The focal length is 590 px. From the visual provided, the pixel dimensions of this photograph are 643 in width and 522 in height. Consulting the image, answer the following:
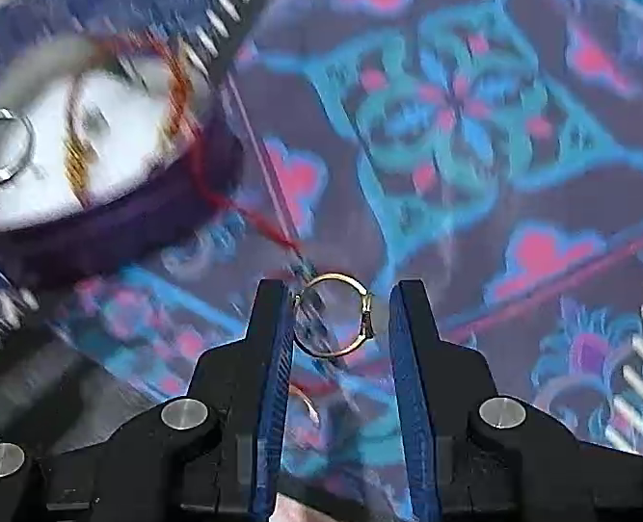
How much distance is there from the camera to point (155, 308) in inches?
7.58

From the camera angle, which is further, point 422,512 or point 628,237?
point 628,237

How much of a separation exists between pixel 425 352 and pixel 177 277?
12.0 cm

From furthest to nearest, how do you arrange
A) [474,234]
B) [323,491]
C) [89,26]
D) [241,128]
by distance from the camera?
1. [89,26]
2. [241,128]
3. [474,234]
4. [323,491]

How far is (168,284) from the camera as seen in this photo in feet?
0.647

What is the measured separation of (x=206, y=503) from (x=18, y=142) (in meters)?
0.186

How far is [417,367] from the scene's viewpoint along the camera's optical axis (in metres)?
0.095

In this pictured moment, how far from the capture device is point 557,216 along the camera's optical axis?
183 mm

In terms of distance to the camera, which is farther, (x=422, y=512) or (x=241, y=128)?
(x=241, y=128)

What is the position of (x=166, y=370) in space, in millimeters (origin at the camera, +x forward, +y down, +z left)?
(182, 36, 49)

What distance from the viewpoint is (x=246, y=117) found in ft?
0.740

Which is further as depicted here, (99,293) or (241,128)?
(241,128)

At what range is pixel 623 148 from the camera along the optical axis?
18.5 cm

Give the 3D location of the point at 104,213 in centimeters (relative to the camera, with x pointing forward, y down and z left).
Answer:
(17.9, -1.3, 6.8)

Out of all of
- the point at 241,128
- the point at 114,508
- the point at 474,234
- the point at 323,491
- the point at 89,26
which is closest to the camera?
the point at 114,508

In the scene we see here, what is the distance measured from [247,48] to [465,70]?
3.58 inches

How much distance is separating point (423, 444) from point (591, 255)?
124 mm

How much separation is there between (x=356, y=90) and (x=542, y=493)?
17.4cm

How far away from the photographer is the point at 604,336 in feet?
0.563

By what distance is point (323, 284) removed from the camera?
19.3 cm

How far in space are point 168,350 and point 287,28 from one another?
0.138 m

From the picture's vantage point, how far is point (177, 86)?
202 millimetres

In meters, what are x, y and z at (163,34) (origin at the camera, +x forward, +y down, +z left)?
(0.247, -0.100, 0.072)
